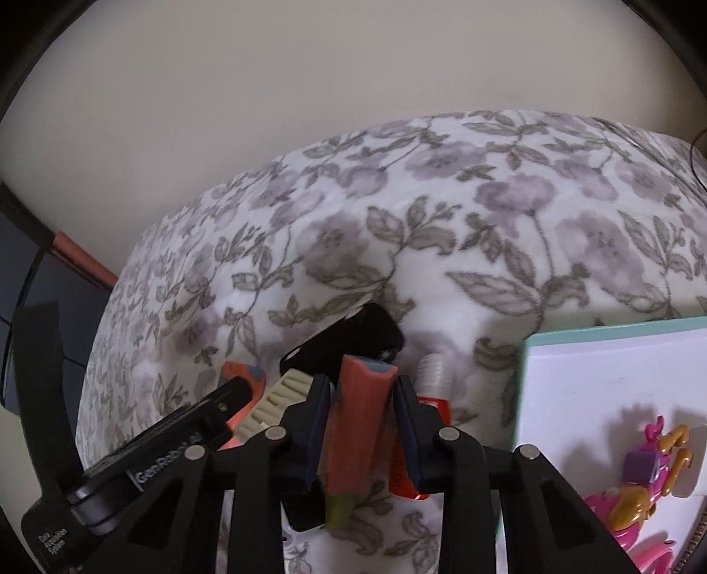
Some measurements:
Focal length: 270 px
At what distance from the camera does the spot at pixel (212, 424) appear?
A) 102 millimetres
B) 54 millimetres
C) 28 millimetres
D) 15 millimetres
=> A
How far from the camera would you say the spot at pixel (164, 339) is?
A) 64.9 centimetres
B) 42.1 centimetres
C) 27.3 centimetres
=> C
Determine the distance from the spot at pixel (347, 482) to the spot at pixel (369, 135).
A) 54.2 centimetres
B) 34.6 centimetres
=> B
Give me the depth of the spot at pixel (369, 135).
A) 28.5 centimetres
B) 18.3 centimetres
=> A
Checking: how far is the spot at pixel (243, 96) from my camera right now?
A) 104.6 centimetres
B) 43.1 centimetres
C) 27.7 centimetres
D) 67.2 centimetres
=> C
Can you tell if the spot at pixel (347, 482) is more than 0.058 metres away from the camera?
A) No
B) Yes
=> B
